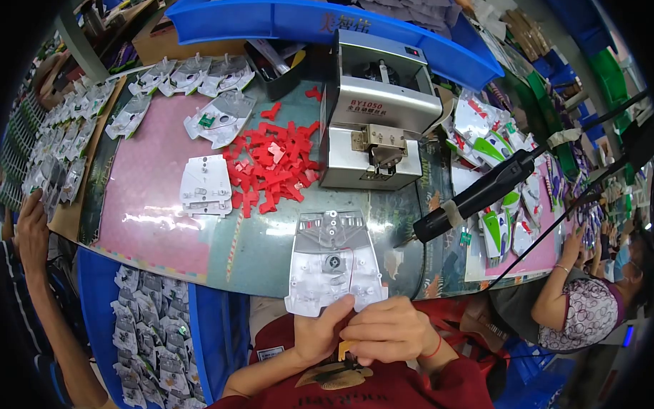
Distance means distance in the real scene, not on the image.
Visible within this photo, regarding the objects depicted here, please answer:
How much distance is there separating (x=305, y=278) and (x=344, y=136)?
168 millimetres

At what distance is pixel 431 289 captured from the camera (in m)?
0.314

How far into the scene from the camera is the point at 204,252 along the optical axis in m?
0.273

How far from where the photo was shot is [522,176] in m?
0.193

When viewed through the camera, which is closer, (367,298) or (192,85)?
(367,298)

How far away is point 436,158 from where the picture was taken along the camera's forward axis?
0.366m

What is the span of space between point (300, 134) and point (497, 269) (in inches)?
18.05

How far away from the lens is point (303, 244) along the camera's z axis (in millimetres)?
219

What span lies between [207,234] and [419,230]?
0.298 meters

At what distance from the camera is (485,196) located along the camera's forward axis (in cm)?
22.5

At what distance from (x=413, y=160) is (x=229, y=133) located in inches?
10.57

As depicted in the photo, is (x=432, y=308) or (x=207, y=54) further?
(x=432, y=308)

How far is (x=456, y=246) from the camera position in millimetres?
338

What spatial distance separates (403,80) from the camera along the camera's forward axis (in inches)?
10.39

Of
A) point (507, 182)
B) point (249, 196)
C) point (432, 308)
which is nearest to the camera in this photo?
point (507, 182)

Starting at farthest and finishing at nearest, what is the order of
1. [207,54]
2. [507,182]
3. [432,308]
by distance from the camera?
[432,308] > [207,54] > [507,182]

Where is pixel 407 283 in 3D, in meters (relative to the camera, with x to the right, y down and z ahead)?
(0.124, 0.122, 0.309)

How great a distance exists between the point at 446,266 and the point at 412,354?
22.2 cm

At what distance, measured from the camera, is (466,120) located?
1.058 ft

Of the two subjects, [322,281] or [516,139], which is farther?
[516,139]

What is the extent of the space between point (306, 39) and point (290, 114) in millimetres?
127

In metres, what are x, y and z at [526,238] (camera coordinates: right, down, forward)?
(0.471, 0.076, 0.355)

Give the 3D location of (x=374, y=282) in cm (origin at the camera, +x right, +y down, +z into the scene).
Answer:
(5.0, 8.2, 21.9)
